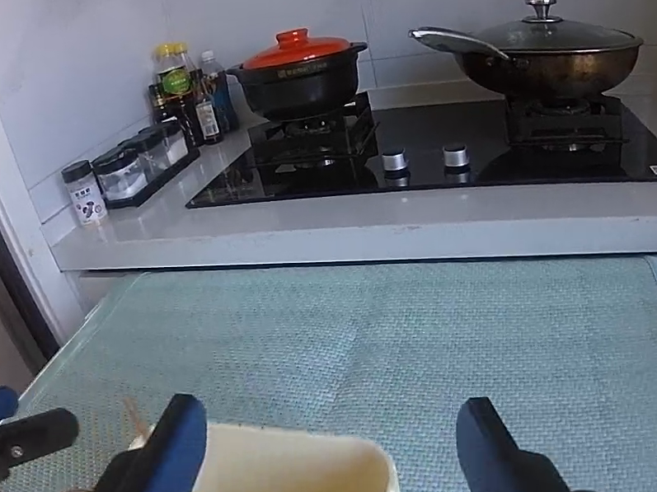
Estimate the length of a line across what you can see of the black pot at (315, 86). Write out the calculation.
Physical size: about 19.3 cm
Opposite edges: (245, 97), (357, 74)
Size in pixels = sqrt((357 - 245)^2 + (97 - 74)^2) = 114 px
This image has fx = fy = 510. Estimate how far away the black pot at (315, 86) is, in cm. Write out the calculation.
Distance from the camera = focal length * physical size / size in pixels = 510 * 19.3 / 114 = 86.3 cm
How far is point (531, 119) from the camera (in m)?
0.699
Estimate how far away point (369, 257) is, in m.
0.620
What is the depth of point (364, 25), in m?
1.003
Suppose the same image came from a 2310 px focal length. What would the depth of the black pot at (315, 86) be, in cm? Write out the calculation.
Distance from the camera = focal length * physical size / size in pixels = 2310 * 19.3 / 114 = 391.1 cm
